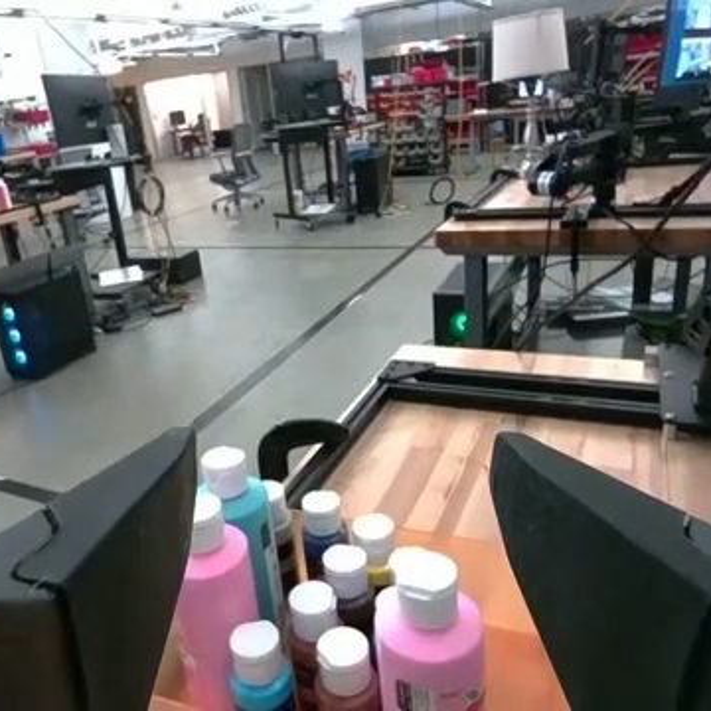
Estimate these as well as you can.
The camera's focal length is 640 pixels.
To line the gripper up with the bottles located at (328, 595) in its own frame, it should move 1.0 centimetres right and 19.6 centimetres down.
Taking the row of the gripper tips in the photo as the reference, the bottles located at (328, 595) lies below it.
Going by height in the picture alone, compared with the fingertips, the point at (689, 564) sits lower.
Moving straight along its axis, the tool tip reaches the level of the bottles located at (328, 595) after 20.2 centimetres.
